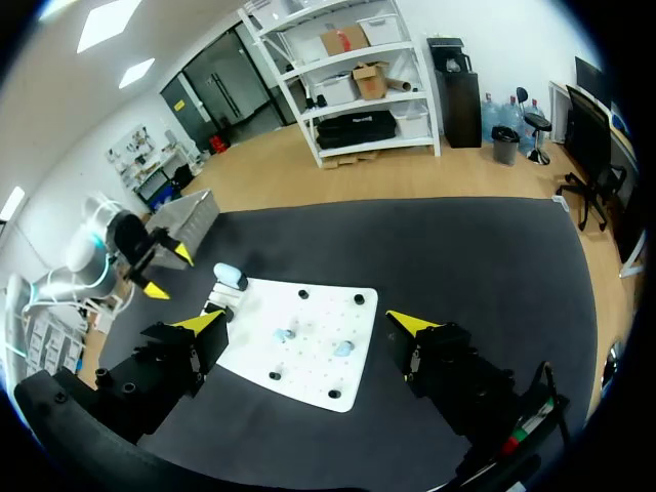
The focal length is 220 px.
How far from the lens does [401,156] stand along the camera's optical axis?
173.7 centimetres

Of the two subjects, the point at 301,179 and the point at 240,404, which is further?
the point at 301,179

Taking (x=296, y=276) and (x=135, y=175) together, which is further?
(x=135, y=175)

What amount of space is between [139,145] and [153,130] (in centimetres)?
49.6

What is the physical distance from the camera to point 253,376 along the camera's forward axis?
9.62 inches

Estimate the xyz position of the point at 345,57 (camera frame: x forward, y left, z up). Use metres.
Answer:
(1.194, -0.238, 1.367)

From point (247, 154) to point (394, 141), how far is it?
2.504 metres

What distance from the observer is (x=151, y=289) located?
291 mm

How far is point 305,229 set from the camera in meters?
0.406

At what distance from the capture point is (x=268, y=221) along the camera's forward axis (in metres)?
0.470

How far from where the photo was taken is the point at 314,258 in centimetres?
35.2

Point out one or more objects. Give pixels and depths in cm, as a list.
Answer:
- board [298,350]: 25.3 cm

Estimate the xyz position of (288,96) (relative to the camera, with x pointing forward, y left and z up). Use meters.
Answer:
(1.549, 0.218, 1.212)

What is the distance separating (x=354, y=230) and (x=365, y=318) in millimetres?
157

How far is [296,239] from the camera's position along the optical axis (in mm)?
398

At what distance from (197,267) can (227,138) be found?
443.5 cm

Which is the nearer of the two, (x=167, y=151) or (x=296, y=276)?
(x=296, y=276)

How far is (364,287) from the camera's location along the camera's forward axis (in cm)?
28.4
